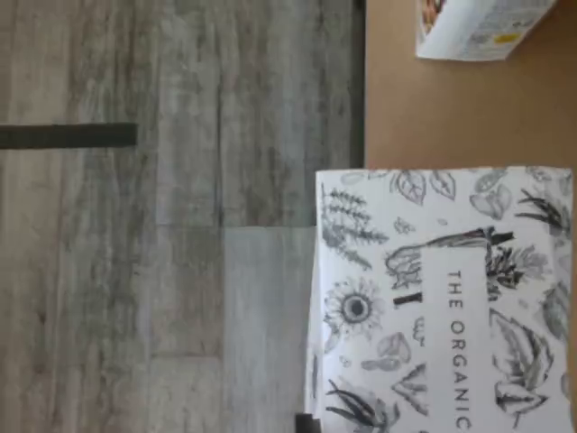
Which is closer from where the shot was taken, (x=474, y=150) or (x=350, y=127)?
(x=474, y=150)

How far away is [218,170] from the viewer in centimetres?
42.1

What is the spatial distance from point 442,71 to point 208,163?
0.18m

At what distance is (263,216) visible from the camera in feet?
1.37

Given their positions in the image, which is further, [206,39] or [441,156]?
[206,39]

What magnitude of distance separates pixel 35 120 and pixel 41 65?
45mm

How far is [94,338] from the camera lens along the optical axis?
1.331 feet

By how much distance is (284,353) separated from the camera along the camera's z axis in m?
0.41

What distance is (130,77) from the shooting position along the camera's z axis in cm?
42.9

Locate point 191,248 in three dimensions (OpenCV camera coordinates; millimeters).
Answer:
(-80, 17, 413)

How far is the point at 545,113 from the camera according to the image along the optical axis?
1.144 feet

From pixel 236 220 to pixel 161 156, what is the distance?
0.252ft

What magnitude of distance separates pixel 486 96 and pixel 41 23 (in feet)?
1.13

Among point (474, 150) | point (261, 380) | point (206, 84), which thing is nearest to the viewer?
point (474, 150)

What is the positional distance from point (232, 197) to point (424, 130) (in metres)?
0.15

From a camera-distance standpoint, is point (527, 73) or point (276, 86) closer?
point (527, 73)

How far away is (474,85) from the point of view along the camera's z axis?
351 millimetres

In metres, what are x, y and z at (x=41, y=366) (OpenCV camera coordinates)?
(-0.187, 0.103, 0.404)

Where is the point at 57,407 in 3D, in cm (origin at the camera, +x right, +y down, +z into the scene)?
(-17.5, 13.2, 40.0)

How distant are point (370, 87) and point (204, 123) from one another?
5.51 inches

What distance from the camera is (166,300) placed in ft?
1.34

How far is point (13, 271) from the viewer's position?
41.2cm

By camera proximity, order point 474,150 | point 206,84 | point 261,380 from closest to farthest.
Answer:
point 474,150 < point 261,380 < point 206,84
